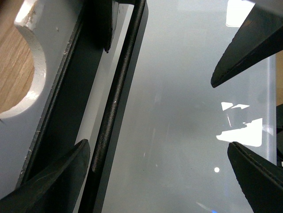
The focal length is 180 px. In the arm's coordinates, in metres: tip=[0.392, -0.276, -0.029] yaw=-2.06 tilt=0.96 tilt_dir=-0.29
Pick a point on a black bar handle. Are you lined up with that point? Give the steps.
Black bar handle: at (120, 89)
Where the gripper would land if lowered vertically: (176, 168)
Error right in the image ≈ -0.015 m
Error up in the image ≈ 0.026 m
Image right, in the arm's axes = (cos(yaw), sin(yaw)) = (cos(-2.06), sin(-2.06)) = (-0.470, -0.883)
Image up, in the arm's axes = (-sin(yaw), cos(yaw)) = (0.883, -0.470)
Move = error right × image right + error up × image up = -0.015 × (-0.470, -0.883) + 0.026 × (0.883, -0.470) = (0.030, 0.001) m
Goal = tip + move = (0.392, -0.276) + (0.030, 0.001) = (0.422, -0.275) m
Length of the move = √(0.030² + 0.001²) = 0.030 m
Lined up (within 0.02 m)? 0.030 ≥ 0.02, so no
